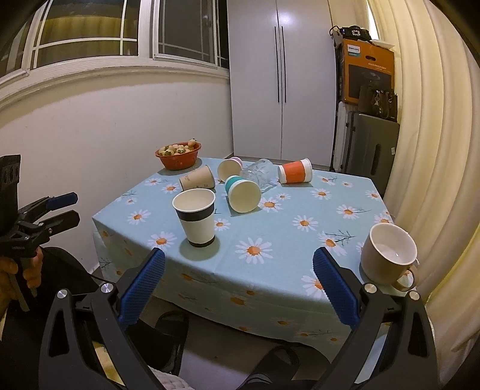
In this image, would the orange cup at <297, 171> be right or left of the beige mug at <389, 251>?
left
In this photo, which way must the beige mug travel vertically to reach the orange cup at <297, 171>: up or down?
up
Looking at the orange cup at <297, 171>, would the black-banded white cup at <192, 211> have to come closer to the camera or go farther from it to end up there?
farther
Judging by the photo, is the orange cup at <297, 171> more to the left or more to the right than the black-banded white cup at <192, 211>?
right
